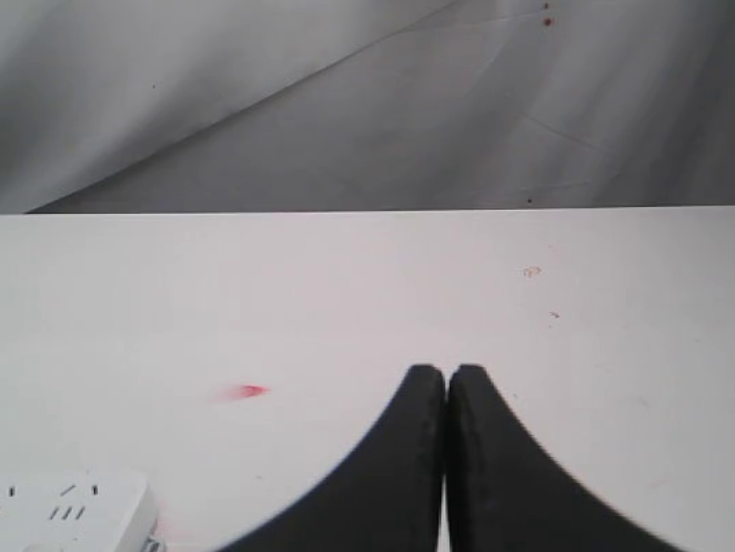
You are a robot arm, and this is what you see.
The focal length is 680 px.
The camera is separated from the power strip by 30.9 centimeters.
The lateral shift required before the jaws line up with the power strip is 16.3 centimeters left.
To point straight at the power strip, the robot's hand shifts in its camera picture down.
